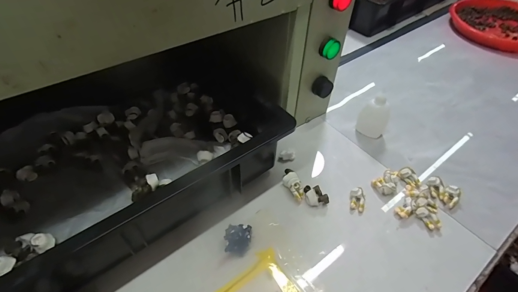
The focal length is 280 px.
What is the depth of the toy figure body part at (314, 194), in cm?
39.0
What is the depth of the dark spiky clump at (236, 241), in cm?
34.8
